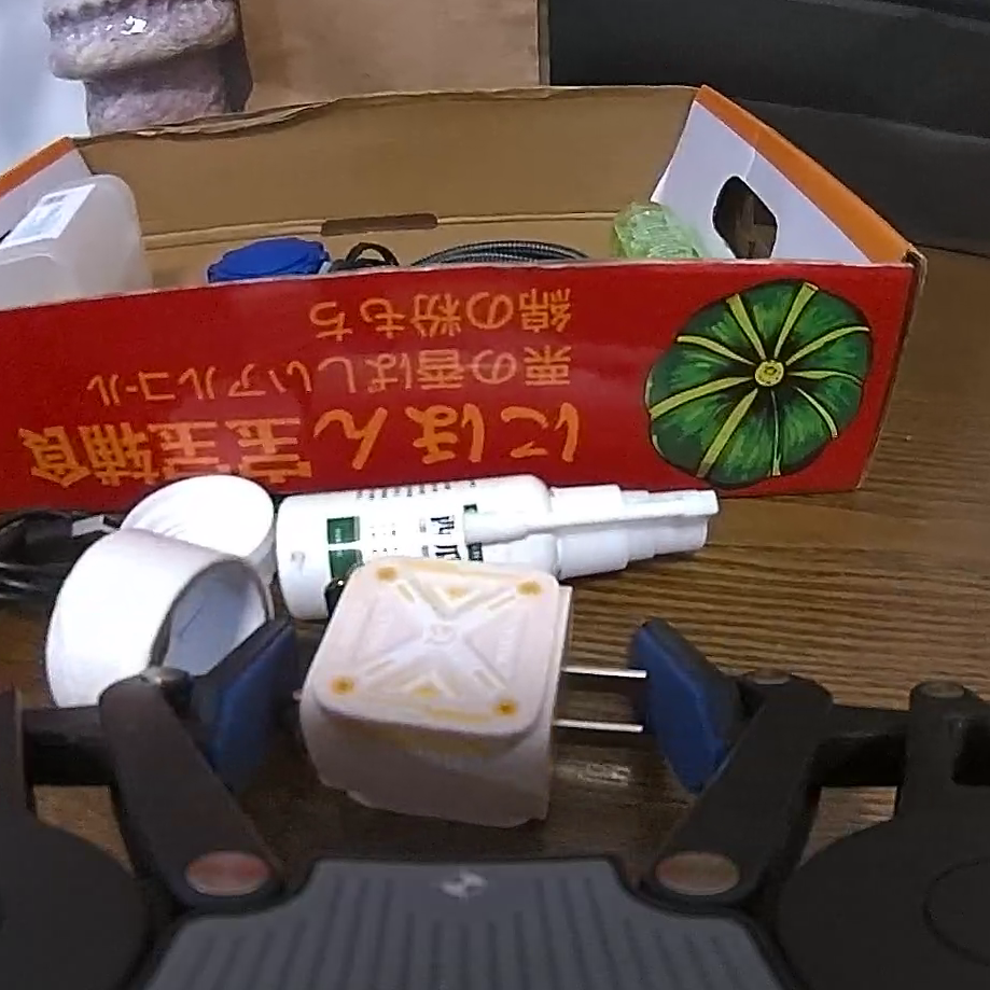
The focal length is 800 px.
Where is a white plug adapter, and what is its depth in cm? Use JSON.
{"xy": [431, 684], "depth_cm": 11.6}
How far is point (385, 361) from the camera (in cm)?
18.6
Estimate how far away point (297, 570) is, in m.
0.17
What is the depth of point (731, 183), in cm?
29.6
